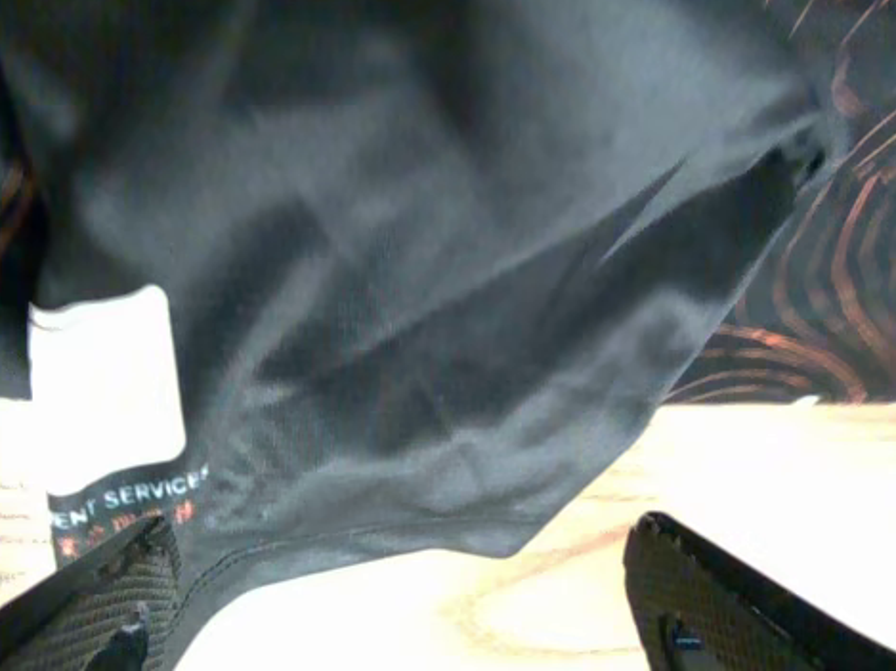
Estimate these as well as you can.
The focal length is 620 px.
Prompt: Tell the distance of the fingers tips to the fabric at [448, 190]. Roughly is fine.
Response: 3 in

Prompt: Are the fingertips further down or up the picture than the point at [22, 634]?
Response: up

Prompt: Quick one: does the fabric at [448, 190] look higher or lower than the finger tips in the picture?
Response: higher

